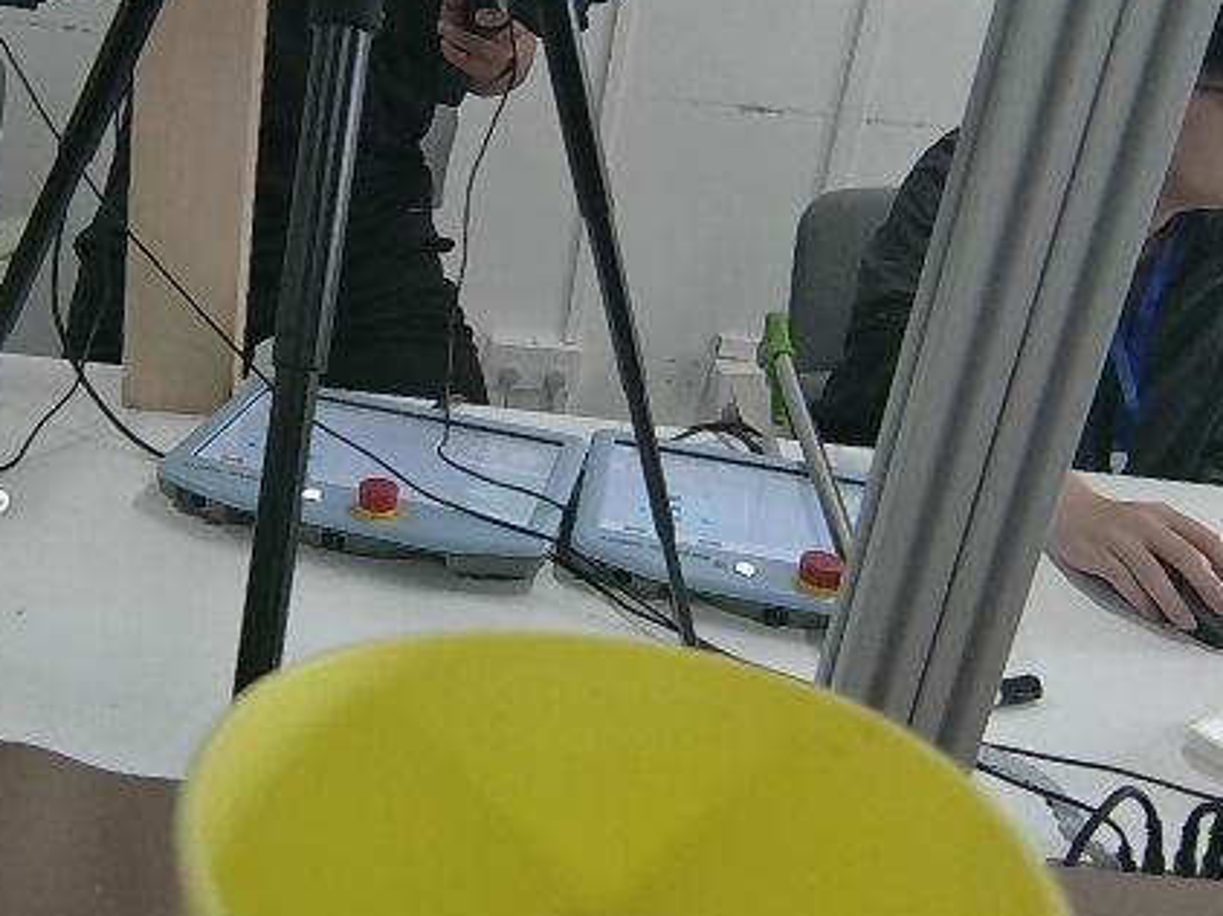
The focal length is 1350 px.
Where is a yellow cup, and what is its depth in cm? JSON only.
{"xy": [465, 827], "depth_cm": 14.7}
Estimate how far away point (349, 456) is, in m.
1.049
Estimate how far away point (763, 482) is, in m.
1.091
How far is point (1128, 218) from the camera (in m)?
0.451
